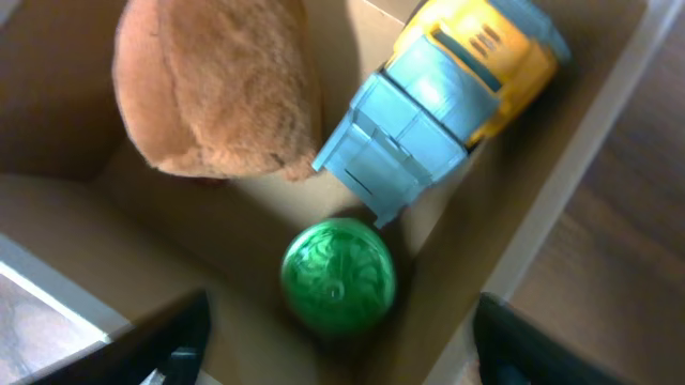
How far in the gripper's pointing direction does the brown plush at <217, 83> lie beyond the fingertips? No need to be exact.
6 centimetres along the approach axis.
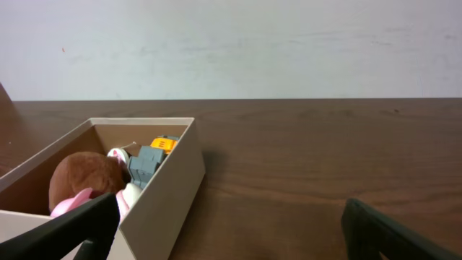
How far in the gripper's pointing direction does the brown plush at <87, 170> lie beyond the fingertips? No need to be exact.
17 centimetres along the approach axis.
